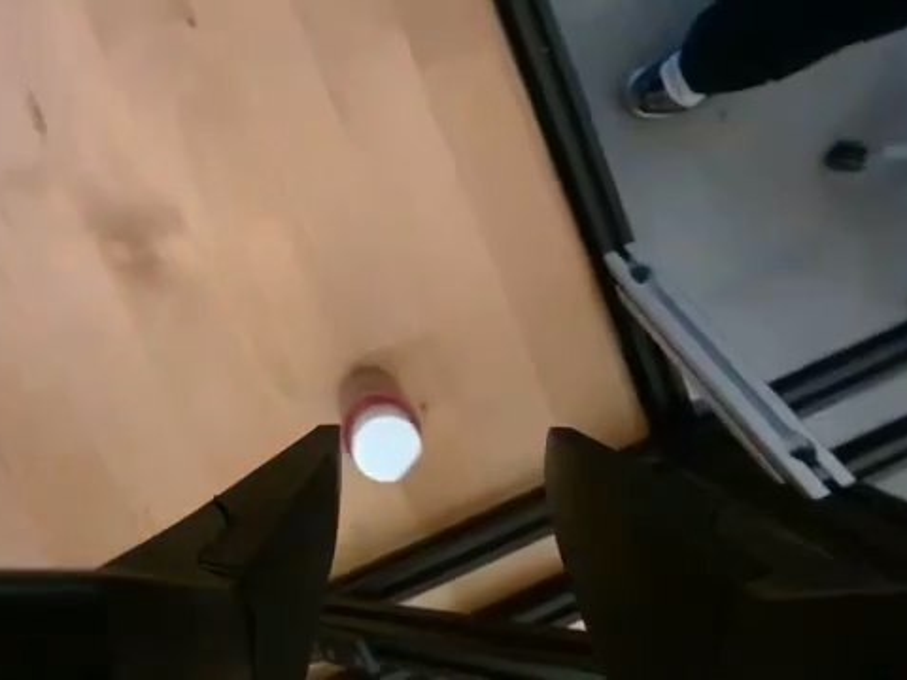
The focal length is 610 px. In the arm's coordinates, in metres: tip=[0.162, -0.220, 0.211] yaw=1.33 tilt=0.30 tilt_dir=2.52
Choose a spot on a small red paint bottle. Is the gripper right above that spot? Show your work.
Small red paint bottle: pixel (384, 444)
Where the gripper would land: (359, 352)
Gap right in the image ≈ 0.003 m
Gap up in the image ≈ -0.028 m
Image right, in the arm's axes = (cos(yaw), sin(yaw)) = (cos(1.33), sin(1.33)) = (0.238, 0.971)
Image up, in the arm's axes = (-sin(yaw), cos(yaw)) = (-0.971, 0.238)
Move = gap right × image right + gap up × image up = 0.003 × (0.238, 0.971) + (-0.028) × (-0.971, 0.238) = (0.028, -0.004) m
Goal = tip + move = (0.162, -0.220) + (0.028, -0.004) = (0.190, -0.224) m
Distance to move = √(0.028² + (-0.004)²) = 0.028 m
Lined up (within 0.02 m)? 0.028 ≥ 0.02, so no
